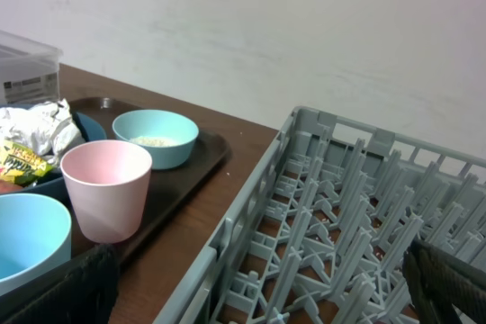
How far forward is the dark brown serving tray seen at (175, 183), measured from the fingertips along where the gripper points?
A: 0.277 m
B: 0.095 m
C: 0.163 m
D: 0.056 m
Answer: A
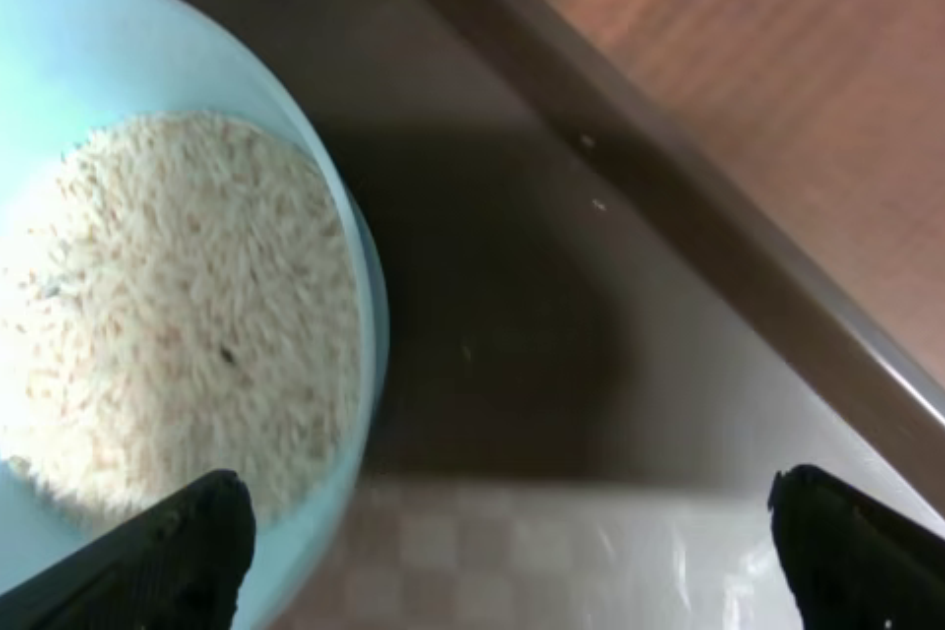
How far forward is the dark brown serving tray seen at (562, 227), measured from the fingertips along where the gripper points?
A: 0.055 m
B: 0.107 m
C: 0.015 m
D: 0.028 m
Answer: A
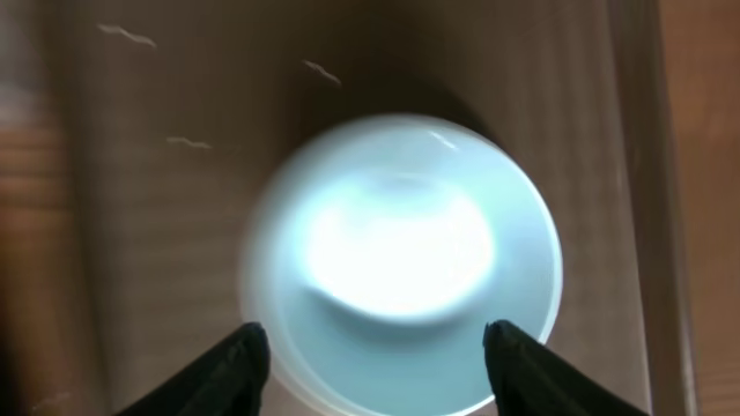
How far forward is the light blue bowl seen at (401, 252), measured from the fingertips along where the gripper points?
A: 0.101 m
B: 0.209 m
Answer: A
